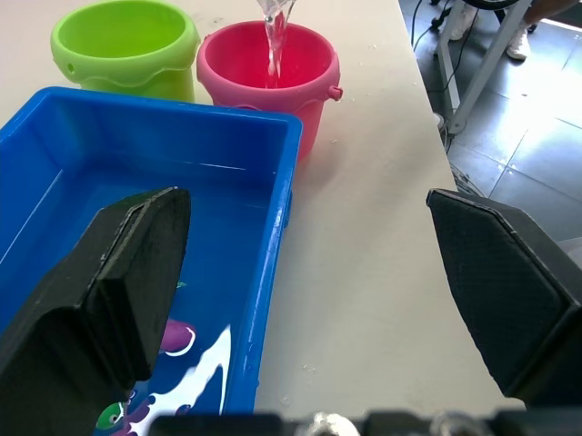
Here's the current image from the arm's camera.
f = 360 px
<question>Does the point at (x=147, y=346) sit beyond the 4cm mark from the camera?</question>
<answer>yes</answer>
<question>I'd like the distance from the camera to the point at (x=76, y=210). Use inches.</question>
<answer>about 11.4in</answer>
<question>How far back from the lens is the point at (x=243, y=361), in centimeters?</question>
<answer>about 16.0cm</answer>
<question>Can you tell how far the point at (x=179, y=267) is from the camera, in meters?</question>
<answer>about 0.090m</answer>
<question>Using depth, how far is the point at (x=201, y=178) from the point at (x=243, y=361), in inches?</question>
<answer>about 7.0in</answer>
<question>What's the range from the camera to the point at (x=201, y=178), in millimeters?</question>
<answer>about 300mm</answer>
